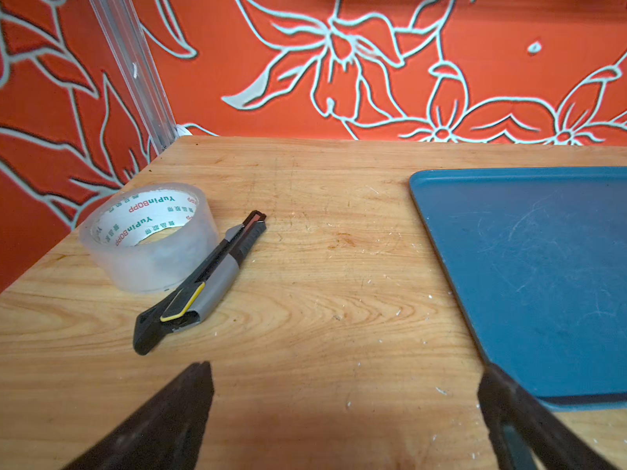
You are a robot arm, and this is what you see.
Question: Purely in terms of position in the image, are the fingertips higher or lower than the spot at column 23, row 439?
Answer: The fingertips are higher in the image.

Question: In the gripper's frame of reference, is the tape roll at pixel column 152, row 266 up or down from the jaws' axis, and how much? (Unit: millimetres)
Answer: The up/down offset of the tape roll at pixel column 152, row 266 from the tool axis, in the end effector's frame, is 30 mm down.

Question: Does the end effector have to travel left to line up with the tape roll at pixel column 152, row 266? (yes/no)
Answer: yes

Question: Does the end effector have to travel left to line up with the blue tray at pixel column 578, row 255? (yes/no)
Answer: no

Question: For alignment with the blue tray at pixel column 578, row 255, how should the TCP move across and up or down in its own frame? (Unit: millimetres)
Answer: The gripper should go 224 mm to the right and 50 mm down.

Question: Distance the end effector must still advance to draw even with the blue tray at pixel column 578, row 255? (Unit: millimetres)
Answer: I'd say 153 mm.

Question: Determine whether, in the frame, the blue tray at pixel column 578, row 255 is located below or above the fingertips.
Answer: In the frame, the blue tray at pixel column 578, row 255 is above the fingertips.

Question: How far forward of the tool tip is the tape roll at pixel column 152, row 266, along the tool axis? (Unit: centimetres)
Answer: I'd say 10.6 cm.

